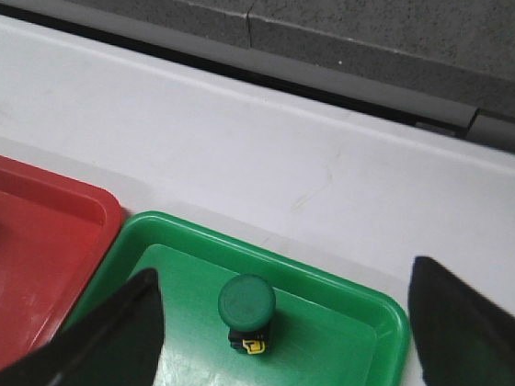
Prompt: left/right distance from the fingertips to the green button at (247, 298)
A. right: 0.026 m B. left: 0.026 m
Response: B. left: 0.026 m

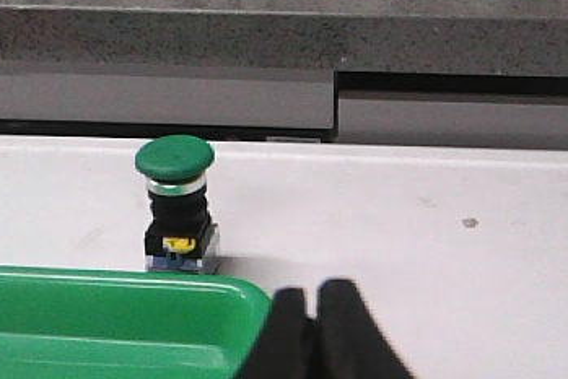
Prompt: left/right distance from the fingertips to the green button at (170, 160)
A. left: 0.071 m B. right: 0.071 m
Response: A. left: 0.071 m

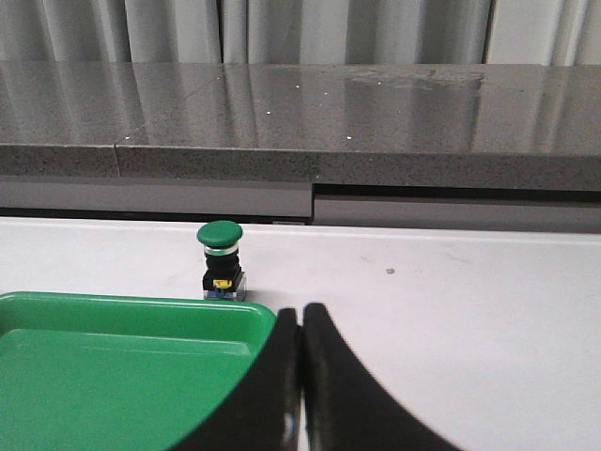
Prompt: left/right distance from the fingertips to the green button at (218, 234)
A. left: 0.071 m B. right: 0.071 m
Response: A. left: 0.071 m

